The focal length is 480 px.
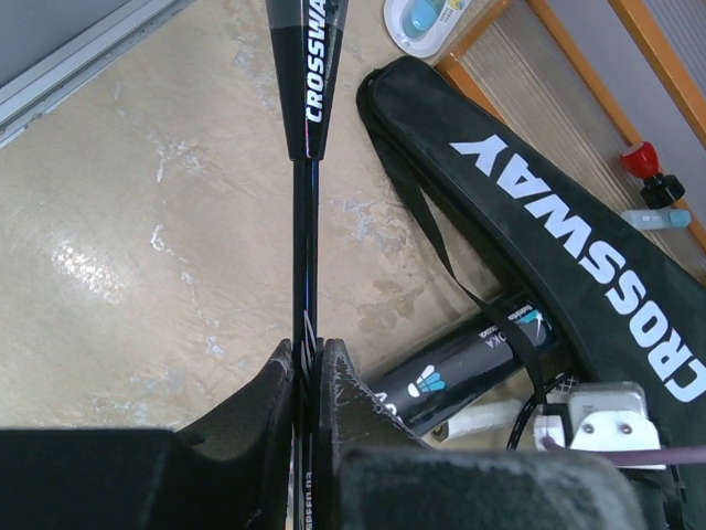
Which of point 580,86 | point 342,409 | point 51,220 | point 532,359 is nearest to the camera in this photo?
point 342,409

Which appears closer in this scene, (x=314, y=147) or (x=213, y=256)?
(x=314, y=147)

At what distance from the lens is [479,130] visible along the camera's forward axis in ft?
1.38

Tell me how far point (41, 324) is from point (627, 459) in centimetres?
36.7

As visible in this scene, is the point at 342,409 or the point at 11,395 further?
the point at 11,395

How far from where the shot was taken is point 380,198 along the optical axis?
0.43m

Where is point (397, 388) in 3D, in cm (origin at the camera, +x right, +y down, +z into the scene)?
(3.2, 8.8, 34.1)

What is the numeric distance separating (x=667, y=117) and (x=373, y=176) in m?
0.38

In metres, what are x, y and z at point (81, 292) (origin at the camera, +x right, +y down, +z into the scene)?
(-0.182, 0.018, 0.310)

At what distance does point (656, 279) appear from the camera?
0.41 meters

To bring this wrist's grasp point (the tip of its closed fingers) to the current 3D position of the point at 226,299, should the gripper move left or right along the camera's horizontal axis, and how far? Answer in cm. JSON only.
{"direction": "left", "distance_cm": 8.4}

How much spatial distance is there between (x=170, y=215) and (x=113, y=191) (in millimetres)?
41

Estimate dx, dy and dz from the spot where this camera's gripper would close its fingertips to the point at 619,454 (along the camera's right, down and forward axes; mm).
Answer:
(166, 83, 127)

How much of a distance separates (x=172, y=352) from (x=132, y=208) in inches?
4.18

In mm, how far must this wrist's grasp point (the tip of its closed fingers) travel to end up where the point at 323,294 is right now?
244

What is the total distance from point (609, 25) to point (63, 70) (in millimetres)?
531

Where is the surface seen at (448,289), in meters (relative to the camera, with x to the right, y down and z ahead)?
(0.090, 0.024, 0.451)

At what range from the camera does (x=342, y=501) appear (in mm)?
32

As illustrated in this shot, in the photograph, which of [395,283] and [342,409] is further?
[395,283]

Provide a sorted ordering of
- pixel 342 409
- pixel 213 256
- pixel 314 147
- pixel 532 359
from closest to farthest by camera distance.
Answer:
pixel 342 409 < pixel 314 147 < pixel 213 256 < pixel 532 359

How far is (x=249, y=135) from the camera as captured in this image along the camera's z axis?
379 millimetres

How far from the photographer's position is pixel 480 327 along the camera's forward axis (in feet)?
1.27

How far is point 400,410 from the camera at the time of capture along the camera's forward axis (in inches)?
13.47

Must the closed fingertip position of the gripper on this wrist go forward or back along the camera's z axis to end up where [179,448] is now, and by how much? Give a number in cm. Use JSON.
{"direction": "back", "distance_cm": 11.1}

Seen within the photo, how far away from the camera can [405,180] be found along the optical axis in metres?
0.43

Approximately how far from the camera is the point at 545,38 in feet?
1.81

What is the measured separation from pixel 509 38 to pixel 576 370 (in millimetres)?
364
